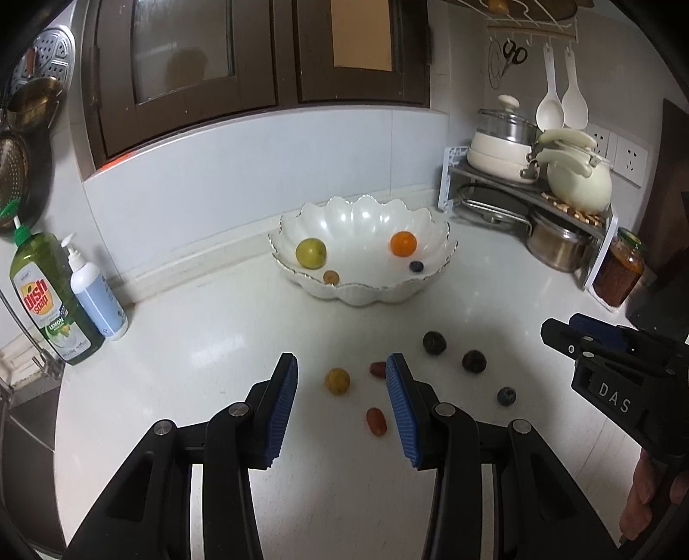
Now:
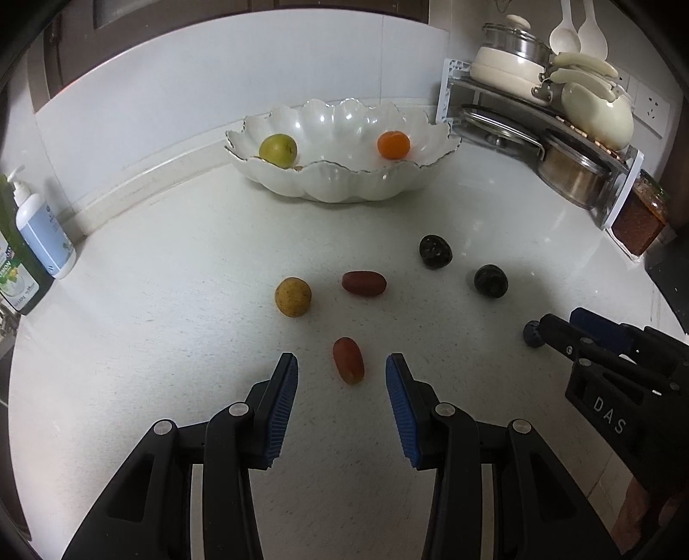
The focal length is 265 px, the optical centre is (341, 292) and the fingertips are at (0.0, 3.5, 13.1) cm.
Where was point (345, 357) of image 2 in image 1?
[374, 420]
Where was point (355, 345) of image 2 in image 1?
[381, 412]
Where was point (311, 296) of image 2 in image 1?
[350, 381]
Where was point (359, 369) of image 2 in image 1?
[383, 427]
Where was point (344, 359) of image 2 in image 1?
[373, 422]
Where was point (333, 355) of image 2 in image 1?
[366, 419]
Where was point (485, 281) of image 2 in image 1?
[470, 362]
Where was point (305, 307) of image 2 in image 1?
[346, 388]
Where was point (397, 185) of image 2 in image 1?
[409, 291]
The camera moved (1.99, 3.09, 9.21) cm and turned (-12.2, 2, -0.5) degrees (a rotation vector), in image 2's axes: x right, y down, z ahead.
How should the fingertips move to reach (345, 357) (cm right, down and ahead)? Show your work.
Match in image 1: (374, 420)
Lens distortion: too large to triangulate
Depth ≈ 15.6 cm
Right of the camera = (x - centre x) * depth / focal length = (345 - 341) * 15.6 / 265 = 0.2 cm
Down from the camera = (y - centre y) * depth / focal length = (357 - 292) * 15.6 / 265 = 3.8 cm
From the fingertips = (right, down, depth) - fingertips = (0.2, 3.8, 15.6) - (0.0, 3.5, 13.1) = (0.2, 0.3, 2.5) cm
Would the fingertips close on that exact spot? no
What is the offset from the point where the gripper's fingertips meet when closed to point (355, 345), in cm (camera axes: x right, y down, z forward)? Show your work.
Match in image 1: (381, 412)
Lens distortion: too large to triangulate
Depth ≈ 16.4 cm
Right of the camera = (x - centre x) * depth / focal length = (355 - 341) * 16.4 / 265 = 0.9 cm
Down from the camera = (y - centre y) * depth / focal length = (345 - 292) * 16.4 / 265 = 3.3 cm
From the fingertips = (right, down, depth) - fingertips = (0.9, 3.3, 16.4) - (0.0, 3.5, 13.1) = (0.9, -0.2, 3.3) cm
Would the fingertips close on that exact spot? no
